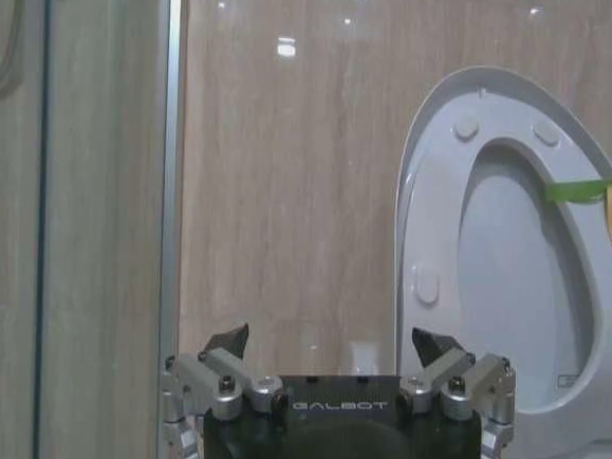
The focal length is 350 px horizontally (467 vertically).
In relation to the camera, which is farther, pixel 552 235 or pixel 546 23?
pixel 546 23

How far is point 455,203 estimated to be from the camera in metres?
0.512

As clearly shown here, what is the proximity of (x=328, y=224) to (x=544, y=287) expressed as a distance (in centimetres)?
43.7

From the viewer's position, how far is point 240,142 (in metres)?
0.800

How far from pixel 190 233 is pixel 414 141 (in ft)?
1.691

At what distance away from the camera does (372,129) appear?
817 mm

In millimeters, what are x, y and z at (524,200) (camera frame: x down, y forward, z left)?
(-36, 558, -363)

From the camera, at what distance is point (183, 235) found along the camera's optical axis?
2.602 feet

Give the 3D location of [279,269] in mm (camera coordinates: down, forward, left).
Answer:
(69, 802, 64)

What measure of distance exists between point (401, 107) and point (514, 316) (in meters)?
0.446

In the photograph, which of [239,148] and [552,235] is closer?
[552,235]

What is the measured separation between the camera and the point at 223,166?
31.41 inches

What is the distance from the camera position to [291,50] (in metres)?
0.810

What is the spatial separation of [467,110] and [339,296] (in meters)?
0.412

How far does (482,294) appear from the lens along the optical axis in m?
0.537

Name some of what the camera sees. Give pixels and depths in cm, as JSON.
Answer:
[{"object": "raised lid", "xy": [516, 287], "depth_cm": 54.1}]

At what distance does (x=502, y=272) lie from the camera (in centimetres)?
54.3

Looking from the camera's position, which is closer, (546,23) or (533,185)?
(533,185)
